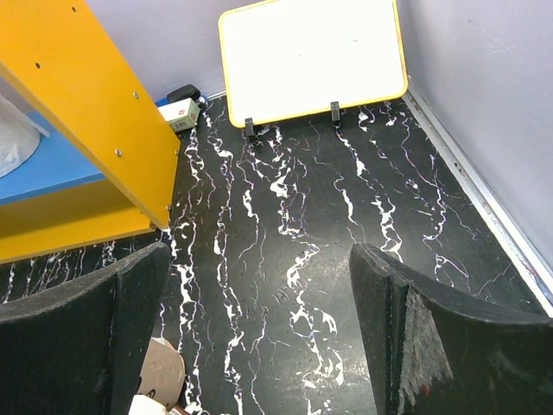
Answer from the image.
<question>what is distance of the spot at pixel (34,264) to the camera
Tell me briefly.</question>
<answer>It's about 0.57 metres away.</answer>
<question>what is distance between the spot at pixel (316,332) and the spot at pixel (533,43)
Tell me briefly.</question>
<answer>~0.36 metres</answer>
<question>How distant is the spot at pixel (282,19) from the spot at pixel (413,55)? Tell me briefly.</question>
<answer>That's roughly 0.23 metres.</answer>
<question>what depth is the spot at pixel (282,19) at
Tell me briefly.</question>
<answer>It's roughly 0.57 metres from the lens.</answer>
<question>Need the closer of the spot at pixel (48,209) and the spot at pixel (533,43) to the camera. Tell me briefly.</question>
<answer>The spot at pixel (533,43) is nearer.</answer>
<question>The spot at pixel (316,332) is how far from the camera? Tell me briefly.</question>
<answer>0.39 metres, roughly.</answer>
<question>Please report the distance between the lens and the spot at pixel (387,354). Tell me briefly.</question>
<answer>That's 0.10 metres.</answer>
<question>The spot at pixel (413,55) is how far from the camera? Tell me briefly.</question>
<answer>About 0.58 metres from the camera.</answer>
